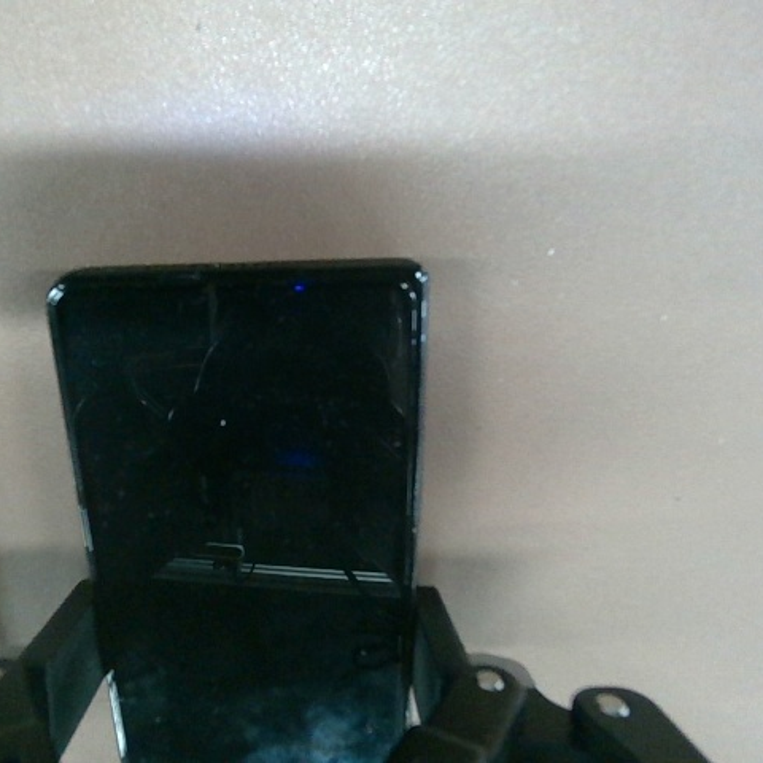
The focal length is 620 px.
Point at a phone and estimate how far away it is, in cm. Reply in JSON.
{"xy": [242, 398], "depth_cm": 11.6}
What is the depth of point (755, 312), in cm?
12.6
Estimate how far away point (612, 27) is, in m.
0.11
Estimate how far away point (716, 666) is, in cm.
15.9
